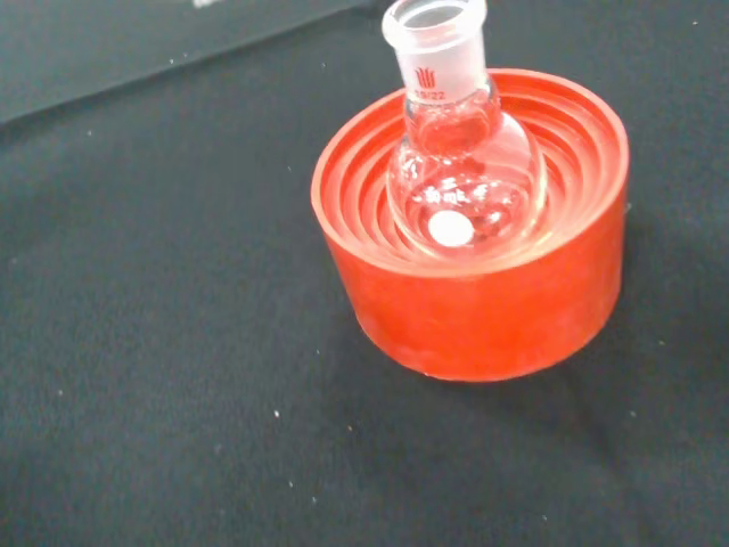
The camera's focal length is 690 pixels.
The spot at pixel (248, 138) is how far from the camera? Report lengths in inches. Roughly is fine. around 13 in
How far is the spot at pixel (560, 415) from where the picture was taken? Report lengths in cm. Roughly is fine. around 20 cm
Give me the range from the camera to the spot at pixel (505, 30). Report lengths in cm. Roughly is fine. around 34 cm
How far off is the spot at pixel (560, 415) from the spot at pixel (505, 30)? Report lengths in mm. around 216 mm
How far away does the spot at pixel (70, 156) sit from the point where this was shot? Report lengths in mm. around 358 mm
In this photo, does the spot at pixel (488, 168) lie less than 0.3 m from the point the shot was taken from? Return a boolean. true
